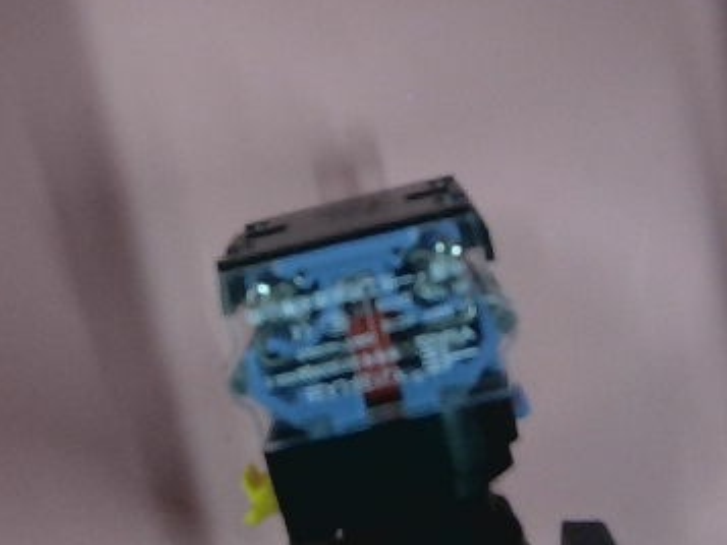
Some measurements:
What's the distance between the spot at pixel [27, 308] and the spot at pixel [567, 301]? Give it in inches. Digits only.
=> 3.6
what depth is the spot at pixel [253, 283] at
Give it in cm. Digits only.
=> 11.5
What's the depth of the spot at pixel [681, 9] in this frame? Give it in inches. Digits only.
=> 5.7
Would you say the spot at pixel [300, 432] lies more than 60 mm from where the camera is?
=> yes
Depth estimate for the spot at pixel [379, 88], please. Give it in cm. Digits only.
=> 15.0
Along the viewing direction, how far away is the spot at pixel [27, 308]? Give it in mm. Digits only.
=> 161
